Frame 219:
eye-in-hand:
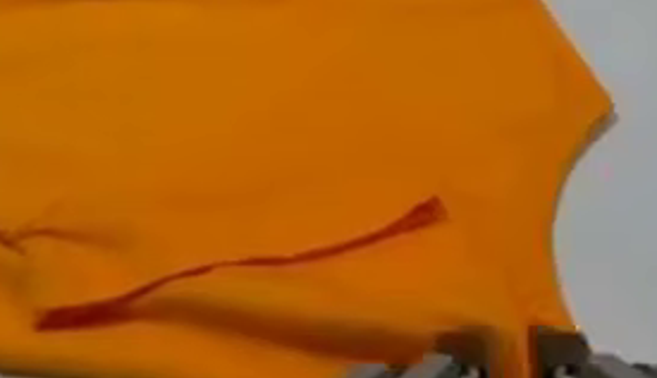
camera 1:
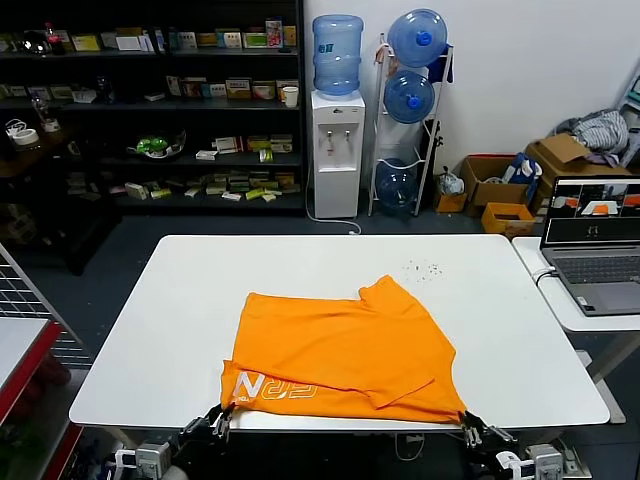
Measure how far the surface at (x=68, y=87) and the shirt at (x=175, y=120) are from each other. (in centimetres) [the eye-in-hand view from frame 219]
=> roughly 7.2 centimeters
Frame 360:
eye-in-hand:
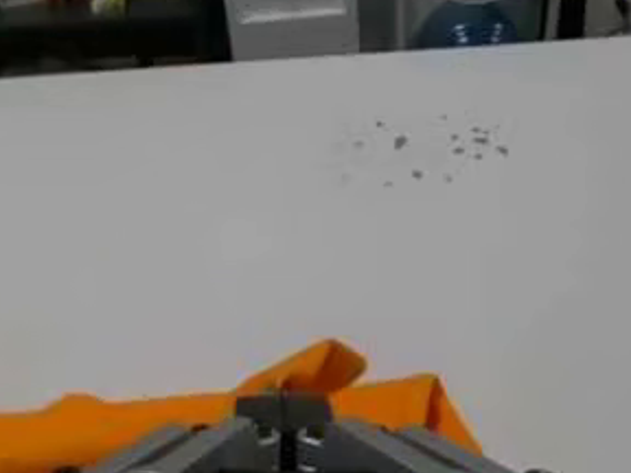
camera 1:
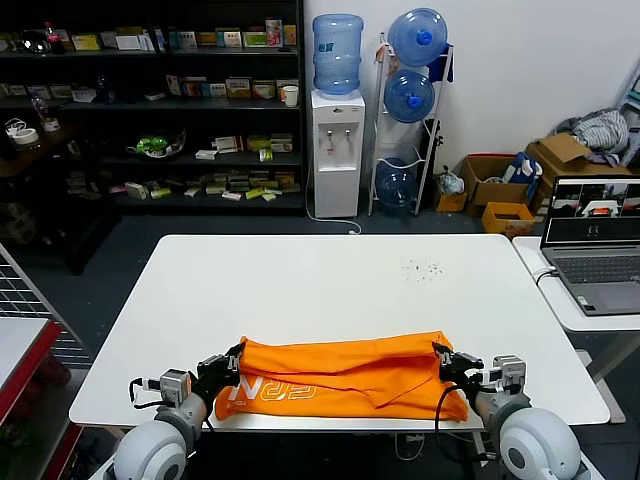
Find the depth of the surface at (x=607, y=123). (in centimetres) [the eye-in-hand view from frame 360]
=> roughly 52.0 centimeters
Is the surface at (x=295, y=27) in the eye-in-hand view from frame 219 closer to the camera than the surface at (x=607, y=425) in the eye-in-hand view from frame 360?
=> no
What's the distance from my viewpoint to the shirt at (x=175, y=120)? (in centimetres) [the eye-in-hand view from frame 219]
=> roughly 39.6 centimeters
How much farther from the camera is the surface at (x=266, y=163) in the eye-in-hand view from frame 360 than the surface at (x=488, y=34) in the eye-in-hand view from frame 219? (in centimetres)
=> 11.1 centimeters
